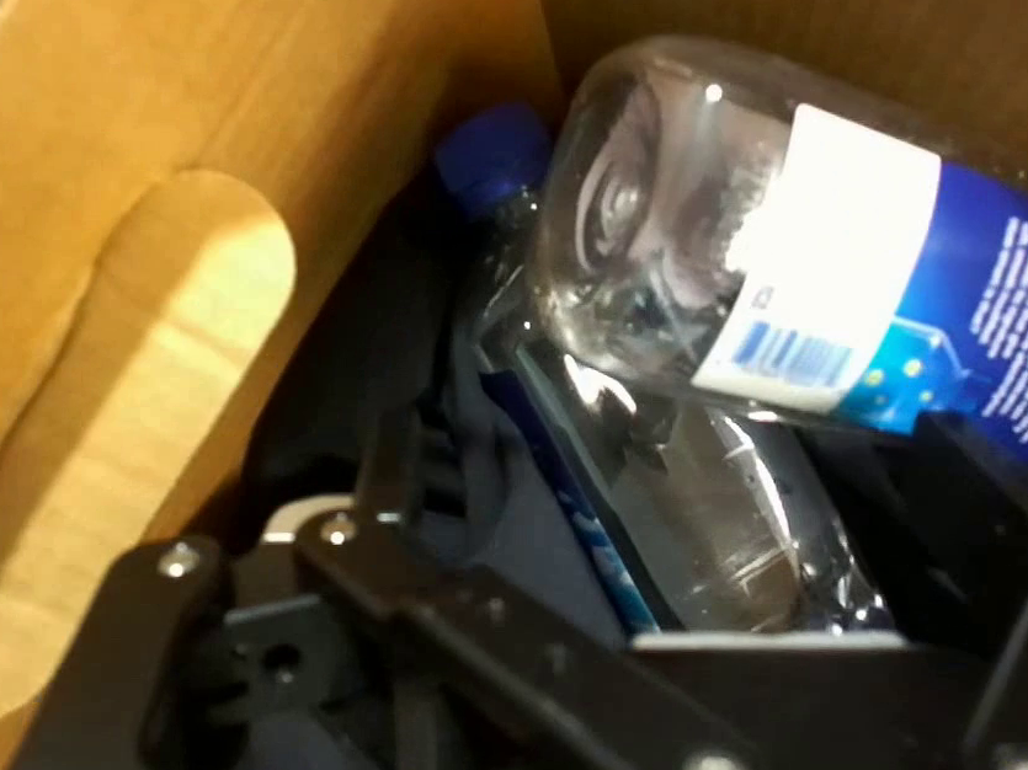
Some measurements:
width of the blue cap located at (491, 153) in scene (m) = 0.029
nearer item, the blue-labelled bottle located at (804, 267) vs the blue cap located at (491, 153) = blue-labelled bottle
